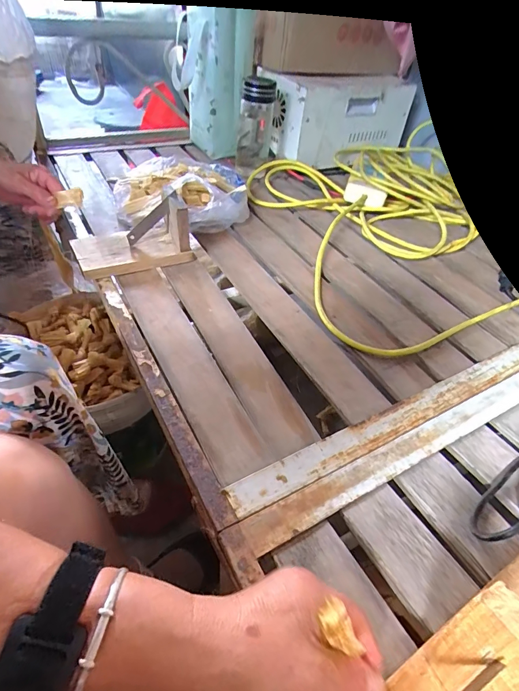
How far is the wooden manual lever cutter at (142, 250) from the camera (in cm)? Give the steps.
Opposite edges: (80, 270), (188, 223)
Physical span across the view ≈ 17.3 cm
Apparent span = √((188 − 80)² + (270 − 223)²) = 118 px
Focal length ≈ 390 px
Depth = focal length × physical span / apparent span = 390 × 17.3 / 118 = 57.2 cm
